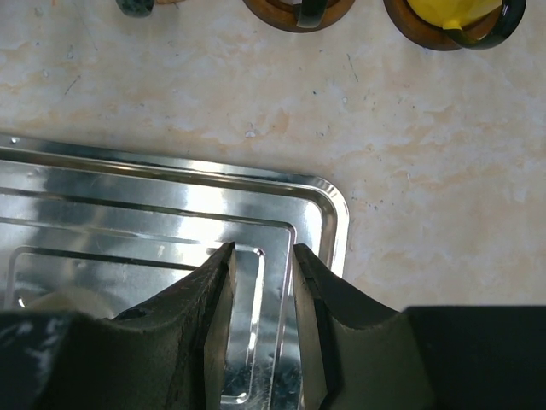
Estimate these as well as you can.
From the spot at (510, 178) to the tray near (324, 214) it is 17.1 centimeters.
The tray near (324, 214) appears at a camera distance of 27.5 centimeters.
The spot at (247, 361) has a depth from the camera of 27.5 centimeters.
